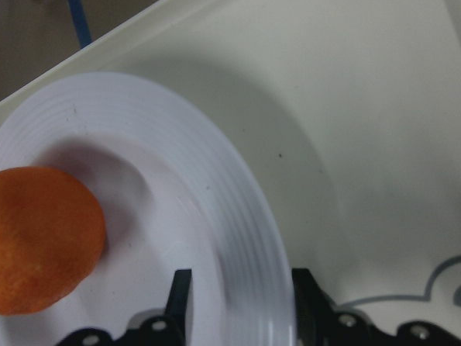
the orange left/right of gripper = left
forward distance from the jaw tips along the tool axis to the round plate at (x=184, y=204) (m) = 0.023
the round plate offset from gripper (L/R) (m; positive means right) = -0.027
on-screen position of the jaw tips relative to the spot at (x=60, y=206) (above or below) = below
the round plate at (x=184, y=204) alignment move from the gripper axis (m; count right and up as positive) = (-0.027, 0.035)
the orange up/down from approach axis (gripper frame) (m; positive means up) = 0.032
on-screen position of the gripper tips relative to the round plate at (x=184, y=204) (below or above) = below
